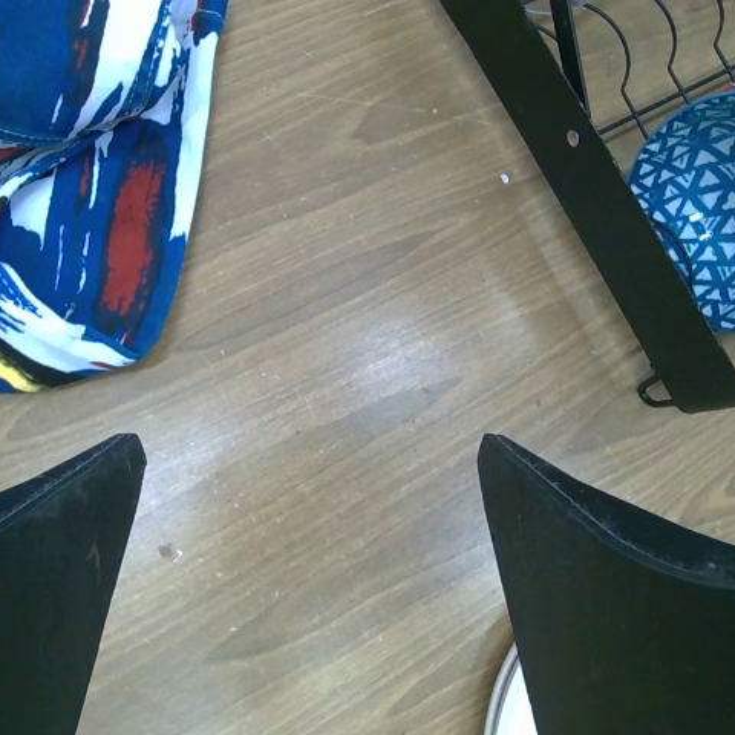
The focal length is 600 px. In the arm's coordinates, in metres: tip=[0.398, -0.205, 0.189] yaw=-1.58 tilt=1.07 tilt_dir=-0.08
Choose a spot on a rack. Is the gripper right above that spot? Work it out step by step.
Rack: at (547, 80)
Spot straight below the gripper: (284, 473)
Error right in the image ≈ 0.122 m
Error up in the image ≈ 0.186 m
Image right, in the arm's axes = (cos(yaw), sin(yaw)) = (cos(-1.58), sin(-1.58)) = (-0.009, -1.000)
Image up, in the arm's axes = (-sin(yaw), cos(yaw)) = (1.000, -0.009)
Move = error right * image right + error up * image up = 0.122 * (-0.009, -1.000) + 0.186 * (1.000, -0.009) = (0.185, -0.124) m
New position = tip + move = (0.398, -0.205) + (0.185, -0.124) = (0.583, -0.329) m
Length of the move = sqrt(0.185^2 + (-0.124)^2) = 0.223 m
Lined up (within 0.02 m)? 0.223 >= 0.02, so no
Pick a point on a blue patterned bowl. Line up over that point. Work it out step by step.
Blue patterned bowl: at (726, 176)
Spot straight below the gripper: (284, 473)
Error right in the image ≈ 0.232 m
Error up in the image ≈ 0.153 m
Image right, in the arm's axes = (cos(yaw), sin(yaw)) = (cos(-1.58), sin(-1.58)) = (-0.009, -1.000)
Image up, in the arm's axes = (-sin(yaw), cos(yaw)) = (1.000, -0.009)
Move = error right * image right + error up * image up = 0.232 * (-0.009, -1.000) + 0.153 * (1.000, -0.009) = (0.151, -0.233) m
New position = tip + move = (0.398, -0.205) + (0.151, -0.233) = (0.549, -0.438) m
Length of the move = sqrt(0.151^2 + (-0.233)^2) = 0.278 m
Lined up before the move (within 0.02 m)? 0.278 >= 0.02, so no
